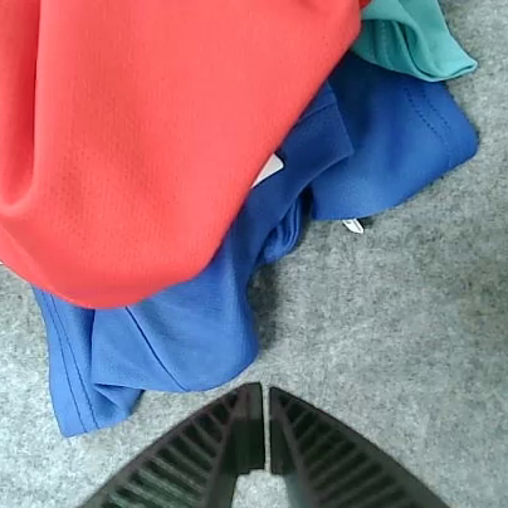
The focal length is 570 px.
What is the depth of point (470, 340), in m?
0.234
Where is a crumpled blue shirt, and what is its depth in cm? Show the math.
Pixel: (186, 327)
Endpoints: (51, 394), (451, 97)
Apparent size = √((451 - 51)² + (394 - 97)²) = 498 px
Actual size ≈ 21.6 cm
Depth = focal length · actual size / apparent size = 570 · 21.6 / 498 = 24.7 cm
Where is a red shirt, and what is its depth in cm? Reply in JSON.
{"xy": [149, 126], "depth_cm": 13.3}
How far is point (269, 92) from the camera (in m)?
0.135
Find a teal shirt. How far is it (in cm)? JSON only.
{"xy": [411, 43], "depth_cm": 21.2}
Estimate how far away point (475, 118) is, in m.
0.240
